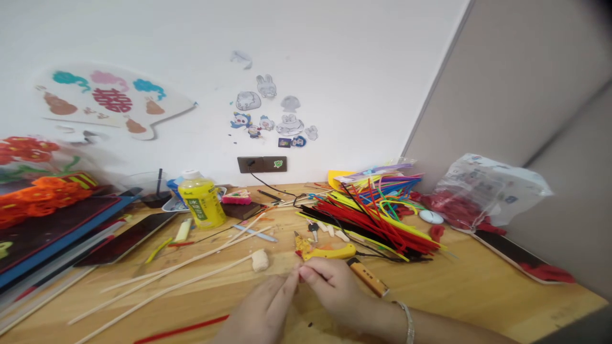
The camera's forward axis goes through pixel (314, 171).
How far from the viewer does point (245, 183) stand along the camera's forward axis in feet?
1.98

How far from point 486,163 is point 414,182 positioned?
21.6 centimetres

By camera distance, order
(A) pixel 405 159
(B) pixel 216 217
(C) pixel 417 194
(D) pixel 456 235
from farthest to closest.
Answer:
(A) pixel 405 159 > (C) pixel 417 194 > (D) pixel 456 235 > (B) pixel 216 217

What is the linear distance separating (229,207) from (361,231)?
1.230 ft

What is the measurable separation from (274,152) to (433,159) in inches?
23.81

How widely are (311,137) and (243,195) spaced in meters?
0.34

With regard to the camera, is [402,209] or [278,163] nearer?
[402,209]

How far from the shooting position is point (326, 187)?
2.049 ft

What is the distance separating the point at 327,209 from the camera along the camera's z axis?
462mm

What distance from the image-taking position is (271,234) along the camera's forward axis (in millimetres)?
381

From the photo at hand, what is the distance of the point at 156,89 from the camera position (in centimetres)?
38.1

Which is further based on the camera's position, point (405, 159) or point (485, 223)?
point (405, 159)

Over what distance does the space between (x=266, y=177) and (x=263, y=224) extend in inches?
10.06

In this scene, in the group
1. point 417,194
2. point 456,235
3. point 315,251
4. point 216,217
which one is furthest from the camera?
point 417,194

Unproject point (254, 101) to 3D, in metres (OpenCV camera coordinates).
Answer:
(-0.177, -0.275, 0.450)

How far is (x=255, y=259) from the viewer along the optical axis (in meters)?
0.30

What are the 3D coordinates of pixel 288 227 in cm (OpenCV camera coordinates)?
(-7.2, 20.1, 40.7)

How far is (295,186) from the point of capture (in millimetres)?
625

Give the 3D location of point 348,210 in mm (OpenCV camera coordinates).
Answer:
(98, 154, 443)

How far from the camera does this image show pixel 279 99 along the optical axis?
463 millimetres

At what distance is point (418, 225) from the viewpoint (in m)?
0.44

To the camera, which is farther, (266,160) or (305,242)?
(266,160)

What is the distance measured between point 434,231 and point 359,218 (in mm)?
198
